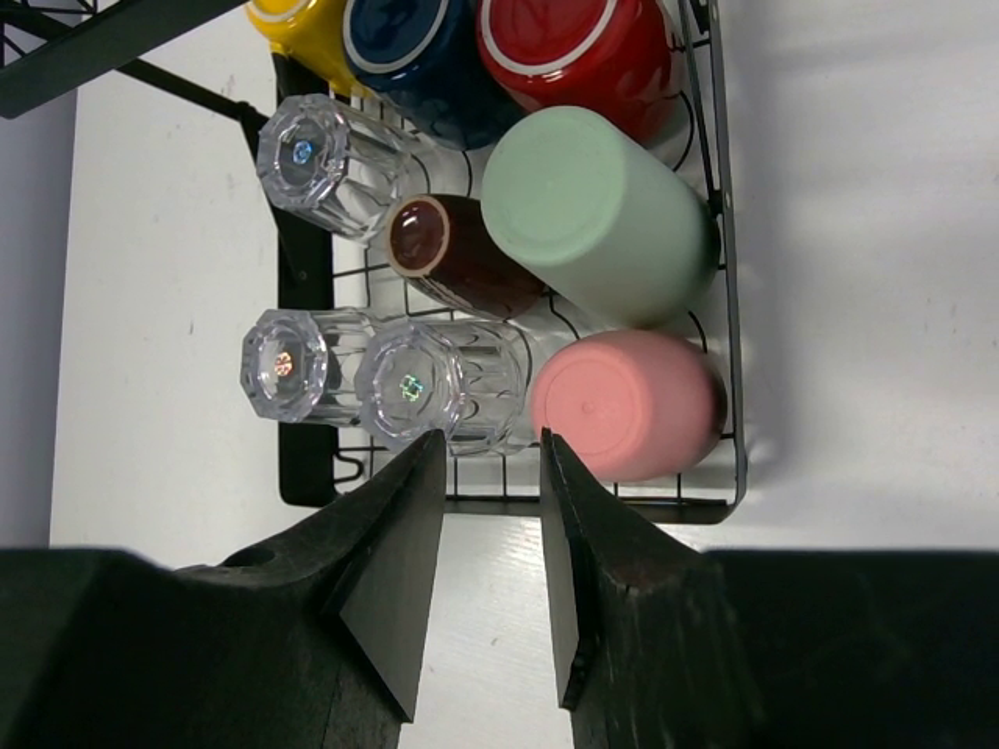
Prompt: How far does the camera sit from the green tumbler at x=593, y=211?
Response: 21.9 centimetres.

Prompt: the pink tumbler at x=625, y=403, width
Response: 6.1 centimetres.

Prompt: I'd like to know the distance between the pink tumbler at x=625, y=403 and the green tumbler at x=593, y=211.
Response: 7.2 centimetres.

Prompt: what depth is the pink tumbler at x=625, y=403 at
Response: 23.4 centimetres.

